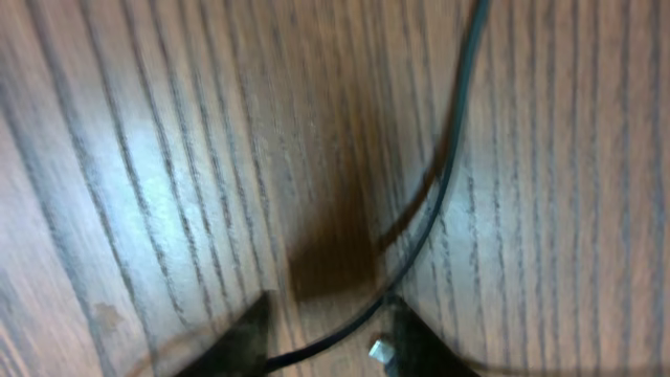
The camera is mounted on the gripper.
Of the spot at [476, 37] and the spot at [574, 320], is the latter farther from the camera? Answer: yep
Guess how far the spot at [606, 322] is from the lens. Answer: Somewhere near 0.110 meters.
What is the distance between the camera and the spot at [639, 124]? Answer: I'd estimate 0.090 meters.
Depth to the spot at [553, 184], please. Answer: Roughly 0.096 meters.
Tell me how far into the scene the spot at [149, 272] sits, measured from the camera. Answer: That's 0.103 meters.
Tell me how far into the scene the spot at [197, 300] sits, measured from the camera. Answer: Close to 0.107 meters.
